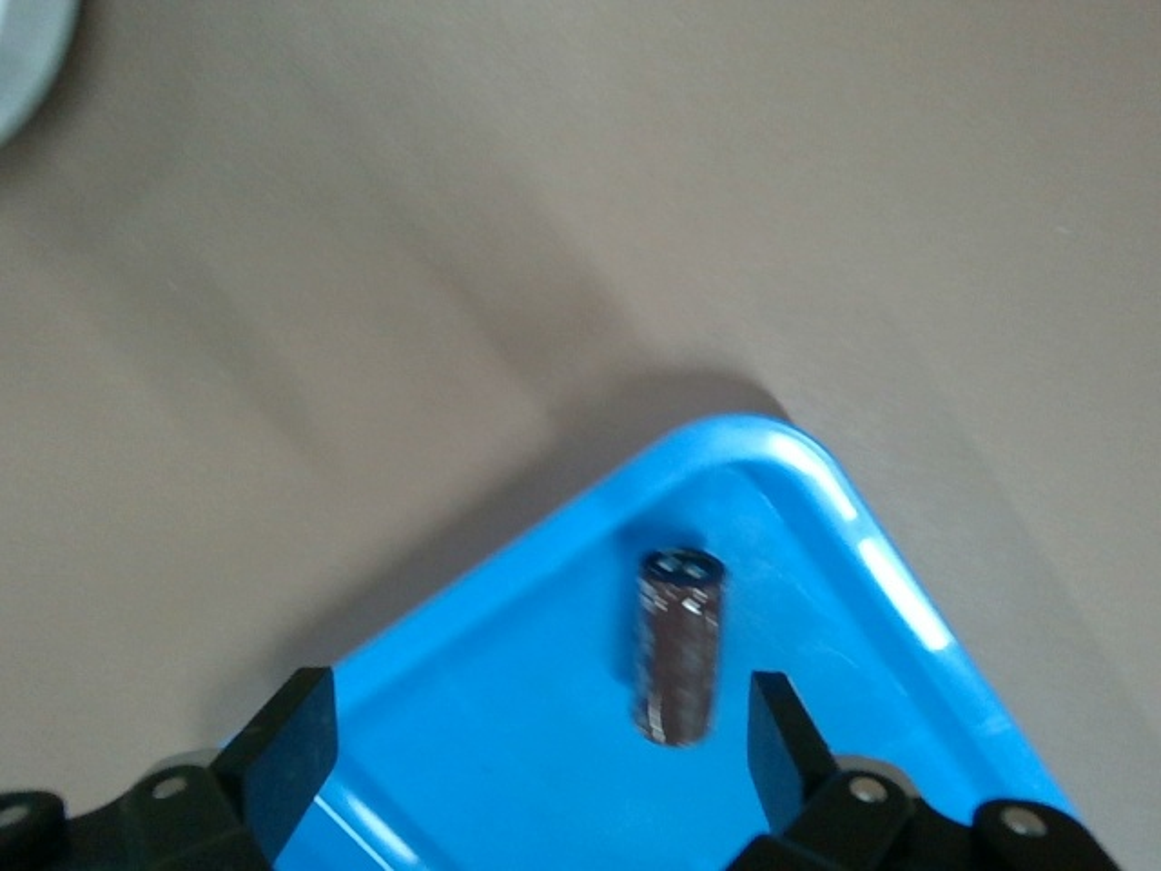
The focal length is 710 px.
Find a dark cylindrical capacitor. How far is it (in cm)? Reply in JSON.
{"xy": [679, 646], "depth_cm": 22.4}
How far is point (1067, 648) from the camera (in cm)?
25.7
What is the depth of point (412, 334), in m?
0.230
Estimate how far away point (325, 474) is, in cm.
24.4
